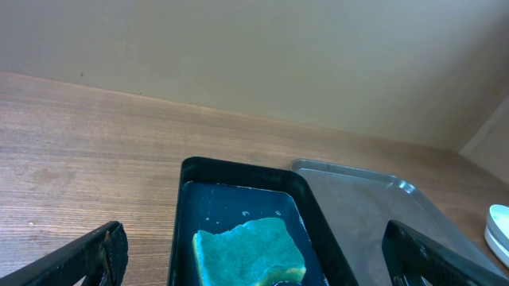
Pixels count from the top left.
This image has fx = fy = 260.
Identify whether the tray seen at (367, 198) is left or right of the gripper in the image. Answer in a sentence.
Horizontally, the tray seen at (367, 198) is offset from the gripper to the right.
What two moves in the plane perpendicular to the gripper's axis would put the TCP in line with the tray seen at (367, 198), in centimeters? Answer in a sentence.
Aligning the claw with the tray seen at (367, 198) in the gripper's frame takes 21 cm to the right and 23 cm down.
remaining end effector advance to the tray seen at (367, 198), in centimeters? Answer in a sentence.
The remaining forward travel before the fingers are even with the tray seen at (367, 198) is 31 cm.
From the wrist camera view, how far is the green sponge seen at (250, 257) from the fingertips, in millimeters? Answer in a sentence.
The separation between the fingertips and the green sponge seen at (250, 257) measures 179 mm.
